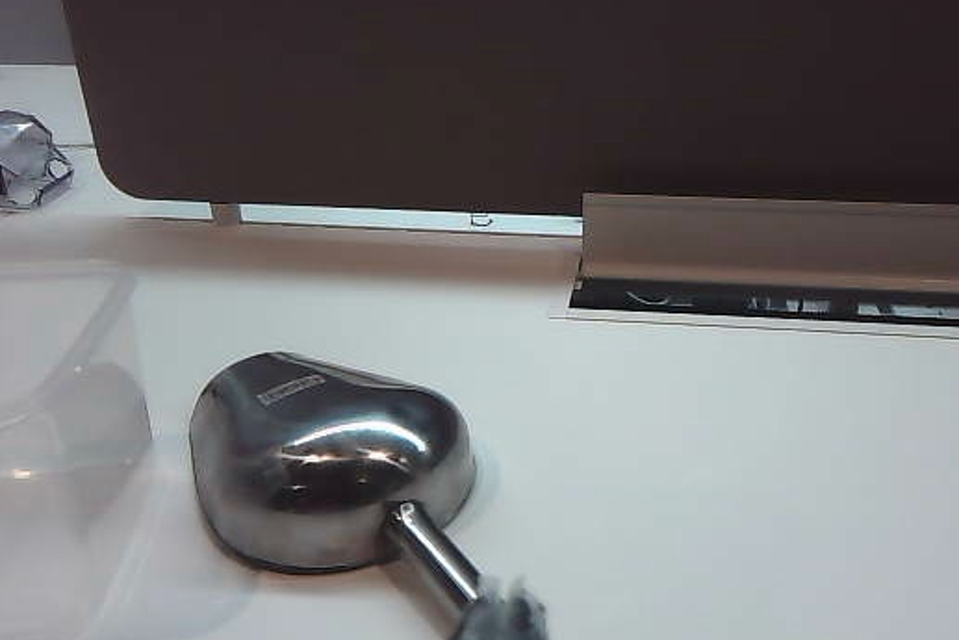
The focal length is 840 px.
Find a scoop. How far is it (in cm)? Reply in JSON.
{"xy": [331, 468], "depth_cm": 35.0}
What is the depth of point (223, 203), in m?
0.716
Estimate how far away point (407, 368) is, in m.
0.509
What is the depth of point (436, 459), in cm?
36.9
